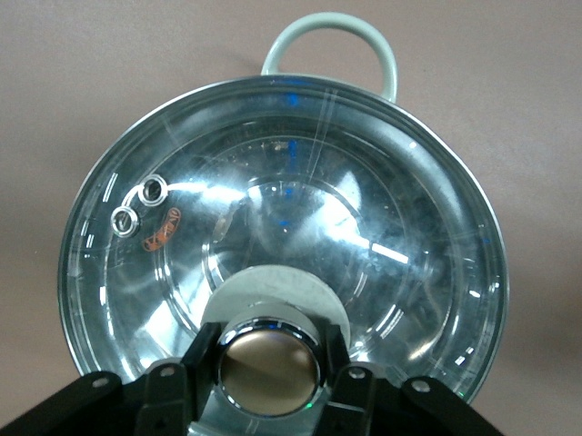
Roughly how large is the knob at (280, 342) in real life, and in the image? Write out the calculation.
Physical span: about 5.8 cm
Edge pixels: (261, 265), (298, 410)
Span in pixels = sqrt((298 - 261)^2 + (410 - 265)^2) = 150 px
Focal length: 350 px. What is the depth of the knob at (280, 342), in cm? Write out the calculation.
Distance = focal length * physical span / span in pixels = 350 * 5.8 / 150 = 13.5 cm
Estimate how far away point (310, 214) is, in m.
0.18
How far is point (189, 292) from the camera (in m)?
0.19
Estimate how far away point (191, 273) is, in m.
0.19
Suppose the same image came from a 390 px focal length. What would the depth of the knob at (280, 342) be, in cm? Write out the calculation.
Distance = focal length * physical span / span in pixels = 390 * 5.8 / 150 = 15.1 cm
